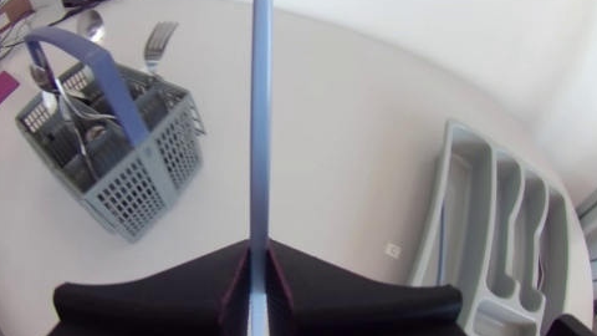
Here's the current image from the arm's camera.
> i need the depth for the spot at pixel column 81, row 136
Measure in mm.
221
> Hey, which is nearer the camera, the spot at pixel column 199, row 245 or the spot at pixel column 408, row 208?
spot at pixel column 199, row 245
> Can you tell if the spot at pixel column 65, row 8 is closer to the camera than the spot at pixel column 387, row 45?
No
> how far the spot at pixel column 231, row 47 from the spot at pixel column 65, row 8
Measure in mm.
997
> The spot at pixel column 333, row 20 or the spot at pixel column 231, row 47: which one is farther away from the camera?
spot at pixel column 333, row 20
> I want to know how far the spot at pixel column 333, row 20 is from the spot at pixel column 81, row 136. Measure in mm.
625
> In the actual world, the spot at pixel column 387, row 45 is how far from the spot at pixel column 199, row 245? Measure in mm.
593
